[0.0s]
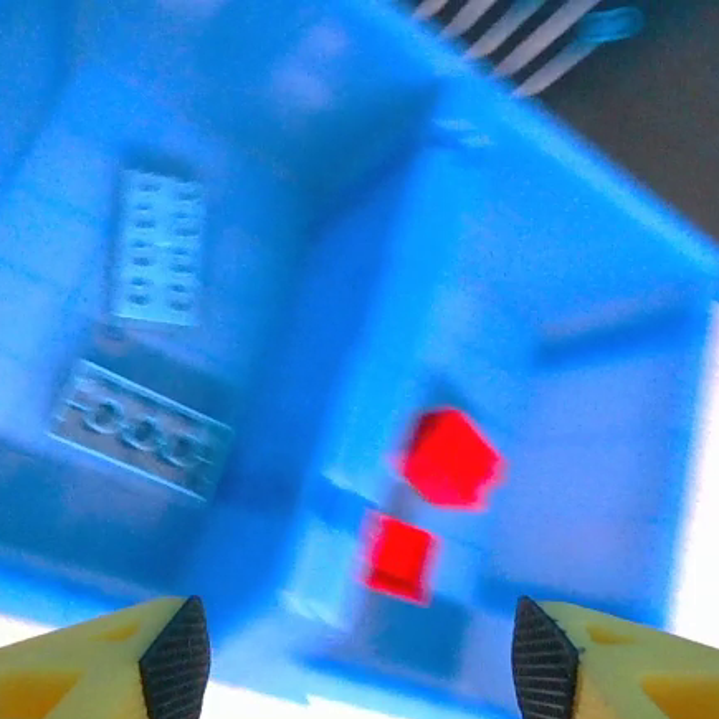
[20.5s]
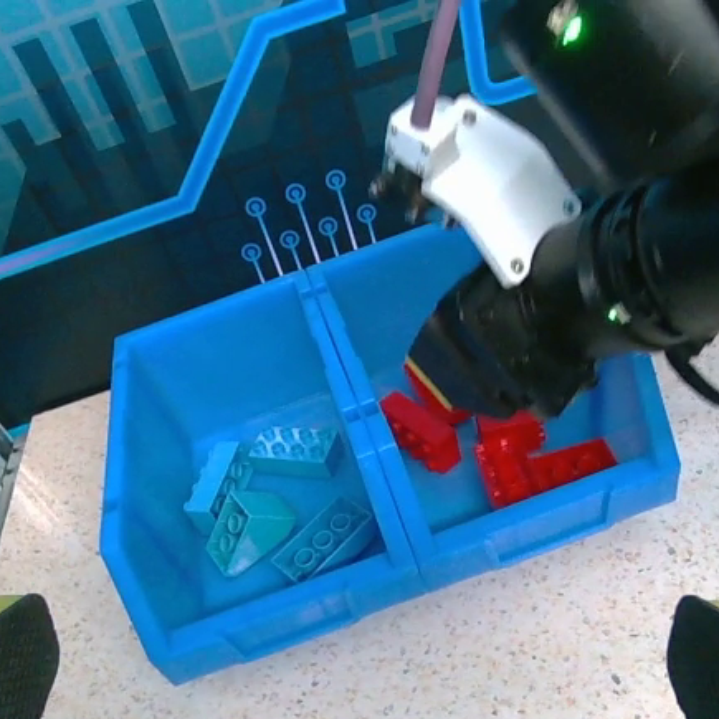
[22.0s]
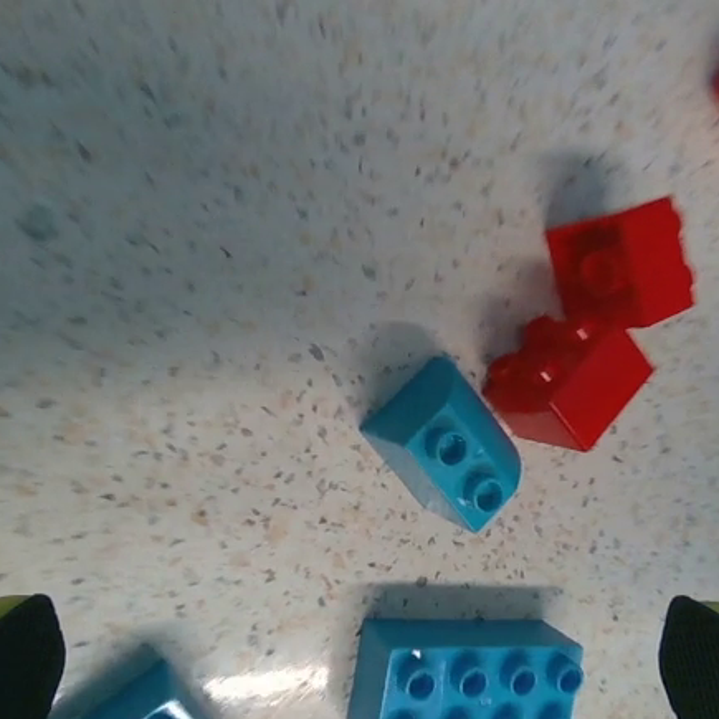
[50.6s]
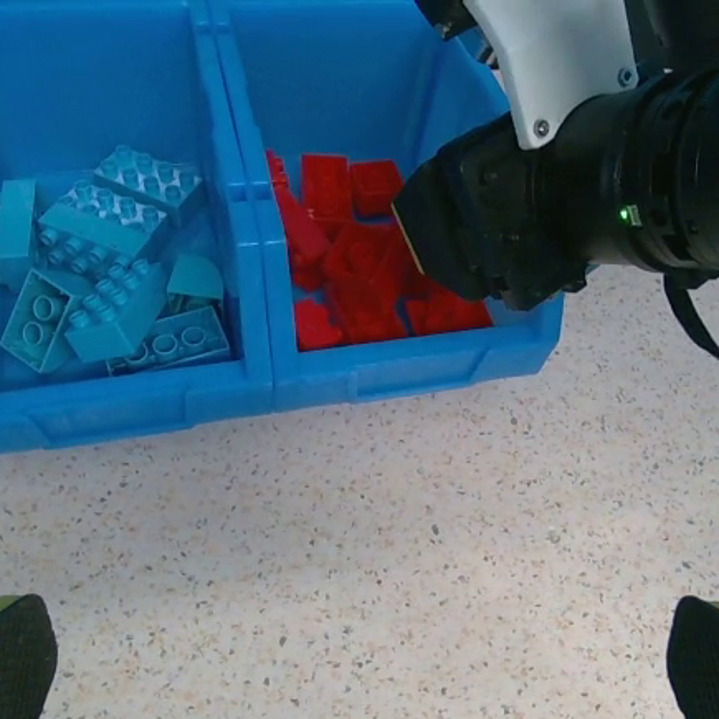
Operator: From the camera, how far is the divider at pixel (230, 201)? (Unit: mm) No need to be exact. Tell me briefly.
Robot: Close to 288 mm.
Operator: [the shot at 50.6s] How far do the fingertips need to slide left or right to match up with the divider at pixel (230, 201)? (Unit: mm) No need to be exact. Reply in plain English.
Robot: Roughly 60 mm to the left for the divider at pixel (230, 201).
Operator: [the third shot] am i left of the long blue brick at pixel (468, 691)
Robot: yes
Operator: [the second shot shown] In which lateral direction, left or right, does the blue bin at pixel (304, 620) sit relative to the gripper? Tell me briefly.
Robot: Left!
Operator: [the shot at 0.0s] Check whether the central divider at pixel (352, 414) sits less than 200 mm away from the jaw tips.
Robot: yes
